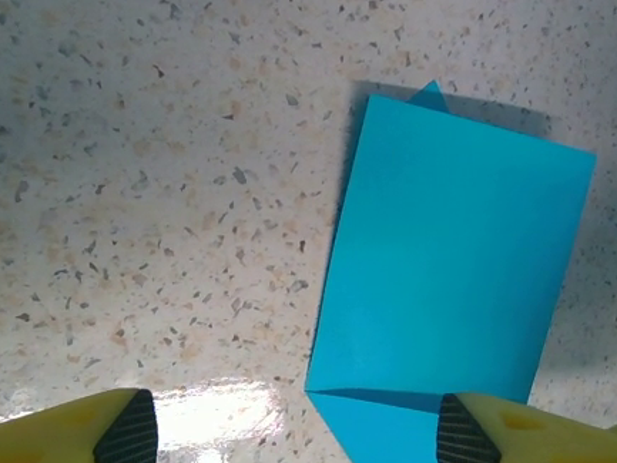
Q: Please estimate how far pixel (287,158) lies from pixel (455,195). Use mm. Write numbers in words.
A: sixty-three millimetres
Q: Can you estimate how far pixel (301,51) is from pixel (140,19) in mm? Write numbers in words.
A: forty-six millimetres
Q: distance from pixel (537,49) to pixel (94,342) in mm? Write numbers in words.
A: one hundred eighty-five millimetres
